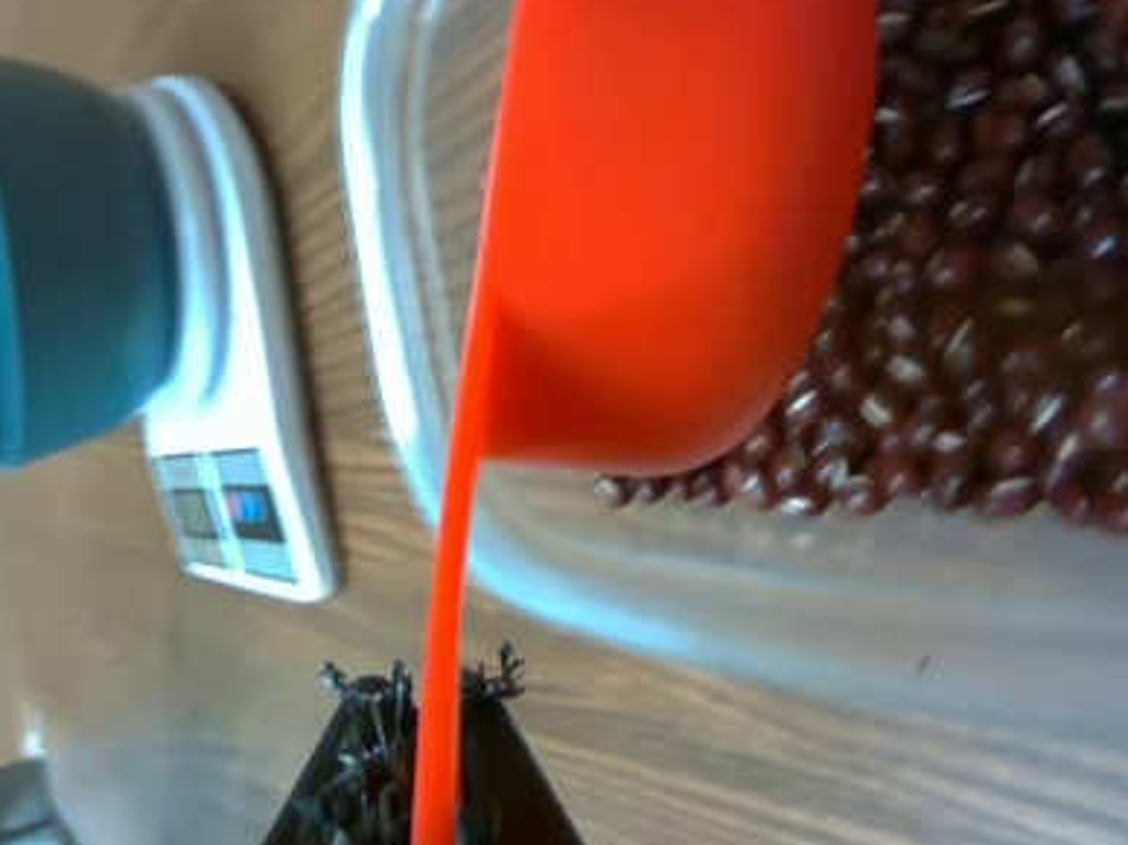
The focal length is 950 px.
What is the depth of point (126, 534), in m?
0.622
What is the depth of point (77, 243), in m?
0.318
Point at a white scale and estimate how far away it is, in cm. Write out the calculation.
Pixel: (225, 415)
Opposite edges: (168, 77), (254, 591)
Span in pixels = √((254 − 168)² + (591 − 77)²) = 521 px
Physical span ≈ 21.5 cm
Depth = focal length × physical span ÷ span in pixels = 950 × 21.5 ÷ 521 = 39.2 cm
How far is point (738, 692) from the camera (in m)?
0.207
